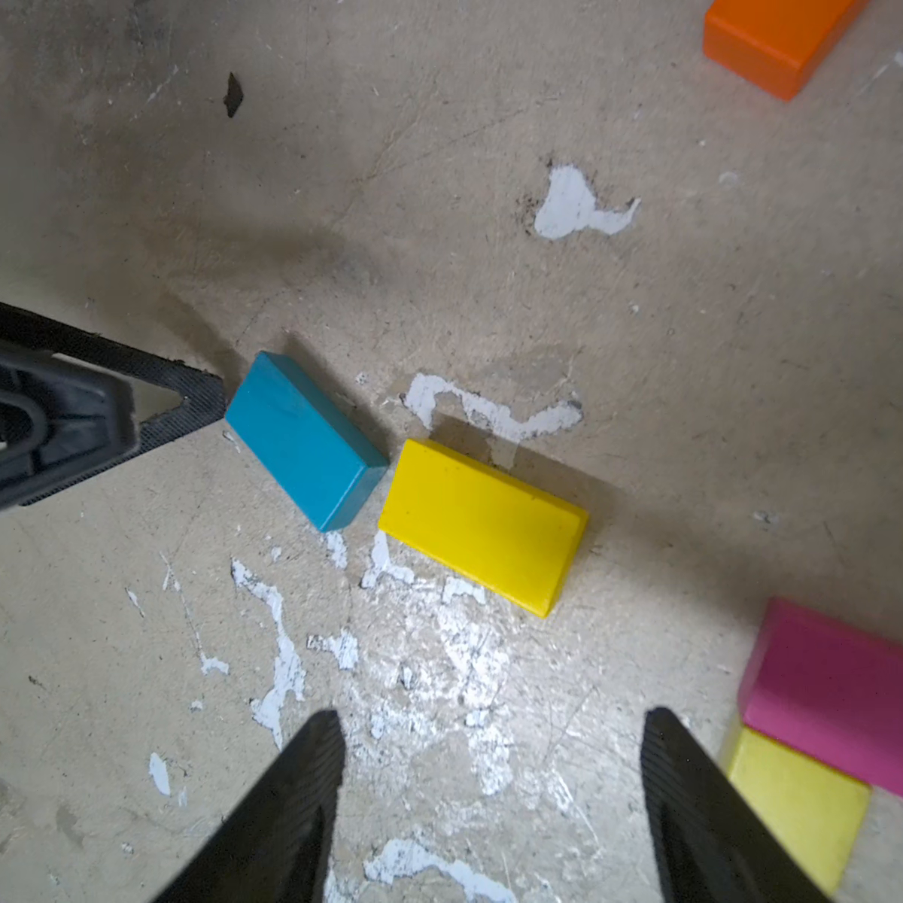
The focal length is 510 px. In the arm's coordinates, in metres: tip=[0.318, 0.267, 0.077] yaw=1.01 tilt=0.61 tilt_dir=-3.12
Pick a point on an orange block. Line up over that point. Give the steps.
Orange block: pixel (768, 39)
Going straight down, the gripper lands at: (567, 633)
Gap right in the image ≈ 0.054 m
Gap up in the image ≈ 0.146 m
Image right, in the arm's axes = (cos(yaw), sin(yaw)) = (cos(1.01), sin(1.01)) = (0.532, 0.847)
Image up, in the arm's axes = (-sin(yaw), cos(yaw)) = (-0.847, 0.532)
Move = gap right × image right + gap up × image up = 0.054 × (0.532, 0.847) + 0.146 × (-0.847, 0.532) = (-0.095, 0.123) m
Target = tip + move = (0.318, 0.267) + (-0.095, 0.123) = (0.223, 0.390) m
Distance to move = √((-0.095)² + 0.123²) = 0.155 m
Lined up before moving (within 0.02 m)? 0.155 ≥ 0.02, so no
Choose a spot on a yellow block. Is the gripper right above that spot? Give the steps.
Yellow block: pixel (462, 512)
Going straight down, the gripper lands at: (567, 633)
Gap right in the image ≈ -0.028 m
Gap up in the image ≈ 0.035 m
Image right, in the arm's axes = (cos(yaw), sin(yaw)) = (cos(1.01), sin(1.01)) = (0.532, 0.847)
Image up, in the arm's axes = (-sin(yaw), cos(yaw)) = (-0.847, 0.532)
Move = gap right × image right + gap up × image up = -0.028 × (0.532, 0.847) + 0.035 × (-0.847, 0.532) = (-0.045, -0.005) m
Target = tip + move = (0.318, 0.267) + (-0.045, -0.005) = (0.273, 0.262) m
Distance to move = √((-0.045)² + (-0.005)²) = 0.045 m
Lined up (within 0.02 m)? 0.045 ≥ 0.02, so no
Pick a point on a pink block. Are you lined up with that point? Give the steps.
Pink block: pixel (893, 716)
Going straight down, the gripper lands at: (567, 633)
Gap right in the image ≈ 0.078 m
Gap up in the image ≈ -0.004 m
Image right, in the arm's axes = (cos(yaw), sin(yaw)) = (cos(1.01), sin(1.01)) = (0.532, 0.847)
Image up, in the arm's axes = (-sin(yaw), cos(yaw)) = (-0.847, 0.532)
Move = gap right × image right + gap up × image up = 0.078 × (0.532, 0.847) + (-0.004) × (-0.847, 0.532) = (0.045, 0.064) m
Target = tip + move = (0.318, 0.267) + (0.045, 0.064) = (0.363, 0.331) m
Distance to move = √(0.045² + 0.064²) = 0.078 m
Lined up (within 0.02 m)? 0.078 ≥ 0.02, so no
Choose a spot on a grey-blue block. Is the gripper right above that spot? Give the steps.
Grey-blue block: pixel (306, 443)
Going straight down, the gripper lands at: (567, 633)
Gap right in the image ≈ -0.087 m
Gap up in the image ≈ 0.055 m
Image right, in the arm's axes = (cos(yaw), sin(yaw)) = (cos(1.01), sin(1.01)) = (0.532, 0.847)
Image up, in the arm's axes = (-sin(yaw), cos(yaw)) = (-0.847, 0.532)
Move = gap right × image right + gap up × image up = -0.087 × (0.532, 0.847) + 0.055 × (-0.847, 0.532) = (-0.093, -0.044) m
Target = tip + move = (0.318, 0.267) + (-0.093, -0.044) = (0.225, 0.223) m
Distance to move = √((-0.093)² + (-0.044)²) = 0.103 m
Lined up (within 0.02 m)? 0.103 ≥ 0.02, so no
